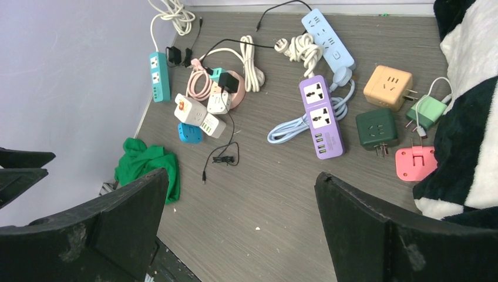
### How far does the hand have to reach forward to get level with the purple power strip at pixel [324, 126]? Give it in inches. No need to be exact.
10 in along the approach axis.

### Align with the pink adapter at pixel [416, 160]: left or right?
I'd say right.

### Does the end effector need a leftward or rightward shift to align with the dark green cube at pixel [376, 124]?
It's right for the dark green cube at pixel [376, 124].

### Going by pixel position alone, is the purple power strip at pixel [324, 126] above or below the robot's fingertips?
The purple power strip at pixel [324, 126] appears above the robot's fingertips in the frame.

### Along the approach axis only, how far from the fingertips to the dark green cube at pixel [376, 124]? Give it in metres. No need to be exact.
Roughly 0.21 m ahead of the tips.

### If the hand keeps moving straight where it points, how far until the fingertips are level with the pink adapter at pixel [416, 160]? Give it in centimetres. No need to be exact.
Something like 16 cm.

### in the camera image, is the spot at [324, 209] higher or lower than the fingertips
The spot at [324, 209] is lower in the camera image.

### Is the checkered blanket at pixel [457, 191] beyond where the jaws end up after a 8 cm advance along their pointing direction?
No.

